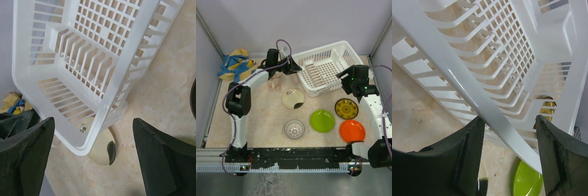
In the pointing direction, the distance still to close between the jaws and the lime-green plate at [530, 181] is 0.026 metres.
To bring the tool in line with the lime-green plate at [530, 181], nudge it right.
